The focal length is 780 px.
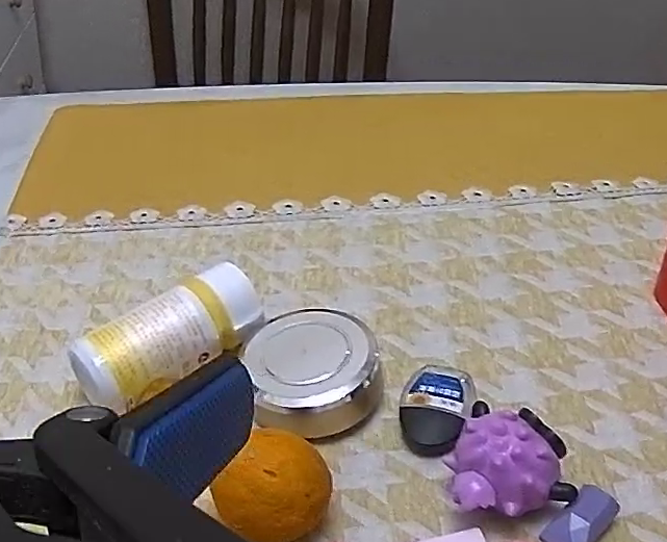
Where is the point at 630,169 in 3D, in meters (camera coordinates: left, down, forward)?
(-0.245, -0.083, 0.610)

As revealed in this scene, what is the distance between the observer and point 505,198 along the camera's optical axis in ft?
1.888

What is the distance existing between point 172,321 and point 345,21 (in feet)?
2.947

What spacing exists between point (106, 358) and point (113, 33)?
3.526 ft

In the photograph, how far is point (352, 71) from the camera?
4.170 ft

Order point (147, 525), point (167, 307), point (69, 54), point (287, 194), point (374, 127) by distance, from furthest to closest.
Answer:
point (69, 54)
point (374, 127)
point (287, 194)
point (167, 307)
point (147, 525)

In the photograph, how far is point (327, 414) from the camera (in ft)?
1.273

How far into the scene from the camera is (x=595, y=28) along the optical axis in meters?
1.423

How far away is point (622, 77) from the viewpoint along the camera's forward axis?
59.04 inches

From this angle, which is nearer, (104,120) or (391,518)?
(391,518)

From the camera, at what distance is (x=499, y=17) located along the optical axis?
138.5 cm

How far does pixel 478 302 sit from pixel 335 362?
125 millimetres

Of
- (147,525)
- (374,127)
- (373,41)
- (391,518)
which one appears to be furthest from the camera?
(373,41)

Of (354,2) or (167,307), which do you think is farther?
(354,2)

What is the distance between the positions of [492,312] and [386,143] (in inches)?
8.35

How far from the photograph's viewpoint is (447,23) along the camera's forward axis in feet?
4.534

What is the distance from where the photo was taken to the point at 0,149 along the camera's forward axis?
2.068 ft

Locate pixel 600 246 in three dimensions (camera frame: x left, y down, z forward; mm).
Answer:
(-187, -16, 527)

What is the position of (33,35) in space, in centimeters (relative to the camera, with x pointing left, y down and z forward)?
(53.3, -38.1, 123.6)

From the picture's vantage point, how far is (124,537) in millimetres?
78

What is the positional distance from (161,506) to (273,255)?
444 mm

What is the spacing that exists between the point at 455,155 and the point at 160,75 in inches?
34.08

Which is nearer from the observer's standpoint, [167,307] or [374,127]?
[167,307]
